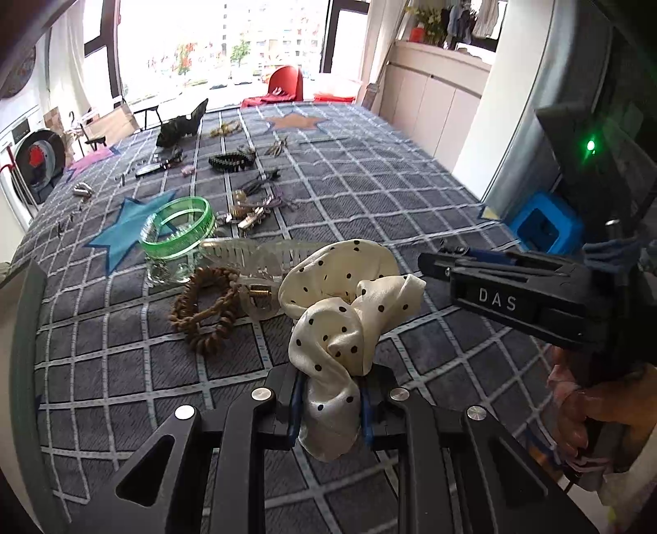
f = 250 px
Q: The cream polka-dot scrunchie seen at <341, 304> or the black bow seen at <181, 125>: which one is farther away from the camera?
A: the black bow
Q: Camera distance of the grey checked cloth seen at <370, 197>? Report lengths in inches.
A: approximately 10.4 inches
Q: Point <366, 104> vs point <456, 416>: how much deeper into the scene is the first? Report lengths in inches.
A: approximately 63.1 inches
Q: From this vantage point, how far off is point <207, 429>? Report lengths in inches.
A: approximately 2.4 inches
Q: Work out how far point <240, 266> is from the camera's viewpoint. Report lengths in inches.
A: approximately 6.6 inches
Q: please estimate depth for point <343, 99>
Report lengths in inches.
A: approximately 59.6 inches
